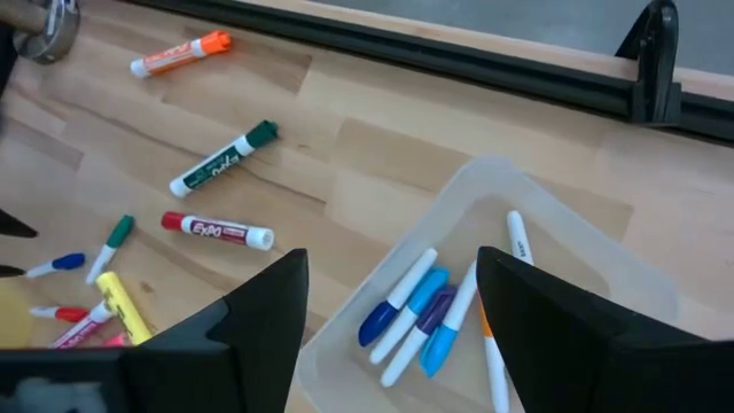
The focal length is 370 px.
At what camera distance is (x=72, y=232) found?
16.41 inches

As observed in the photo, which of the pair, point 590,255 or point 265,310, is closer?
point 265,310

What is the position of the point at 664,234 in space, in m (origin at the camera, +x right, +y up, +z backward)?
(0.188, -0.019, -0.231)

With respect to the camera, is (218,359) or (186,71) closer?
(218,359)

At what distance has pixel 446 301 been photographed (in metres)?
0.260

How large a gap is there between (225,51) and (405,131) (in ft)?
0.699

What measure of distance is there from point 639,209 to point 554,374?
8.64 inches

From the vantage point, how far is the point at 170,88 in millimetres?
397

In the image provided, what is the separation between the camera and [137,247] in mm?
381

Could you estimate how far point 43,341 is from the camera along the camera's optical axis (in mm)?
407

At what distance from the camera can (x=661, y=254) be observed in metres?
0.230

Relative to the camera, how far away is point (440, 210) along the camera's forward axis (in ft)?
0.923

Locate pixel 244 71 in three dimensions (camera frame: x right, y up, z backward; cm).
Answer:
(-11.7, 13.1, -36.5)

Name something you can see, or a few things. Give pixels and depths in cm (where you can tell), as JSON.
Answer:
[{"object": "green marker", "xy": [224, 160], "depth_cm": 33.9}, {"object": "clear bin", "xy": [576, 252]}]

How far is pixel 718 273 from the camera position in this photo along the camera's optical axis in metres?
0.219

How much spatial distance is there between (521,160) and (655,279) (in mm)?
111

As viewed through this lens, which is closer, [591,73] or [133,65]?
[591,73]

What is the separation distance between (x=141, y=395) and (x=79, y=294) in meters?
0.466
